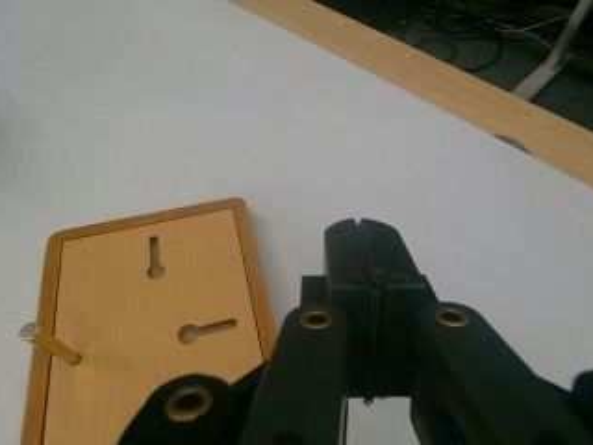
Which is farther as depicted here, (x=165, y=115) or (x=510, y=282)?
(x=165, y=115)

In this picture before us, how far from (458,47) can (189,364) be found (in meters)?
1.671

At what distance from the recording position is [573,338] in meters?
0.226

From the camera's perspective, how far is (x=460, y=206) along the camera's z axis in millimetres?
283

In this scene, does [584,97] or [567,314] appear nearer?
[567,314]

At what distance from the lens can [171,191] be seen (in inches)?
11.75

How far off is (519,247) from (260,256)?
17.4 cm

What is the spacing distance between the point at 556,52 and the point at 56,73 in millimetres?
1586

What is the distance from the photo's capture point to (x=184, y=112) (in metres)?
0.349

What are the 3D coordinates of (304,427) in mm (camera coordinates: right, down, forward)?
(1, 25, 49)

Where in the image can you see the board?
(143,306)

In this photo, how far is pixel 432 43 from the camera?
1547 mm

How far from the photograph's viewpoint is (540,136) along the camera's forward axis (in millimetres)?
348

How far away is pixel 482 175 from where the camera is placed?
0.299 metres

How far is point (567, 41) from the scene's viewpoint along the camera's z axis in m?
1.327

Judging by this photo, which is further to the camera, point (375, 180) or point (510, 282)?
point (375, 180)

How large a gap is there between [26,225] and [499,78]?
1.555 m

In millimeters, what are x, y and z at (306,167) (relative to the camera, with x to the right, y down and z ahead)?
(8, -42, 309)
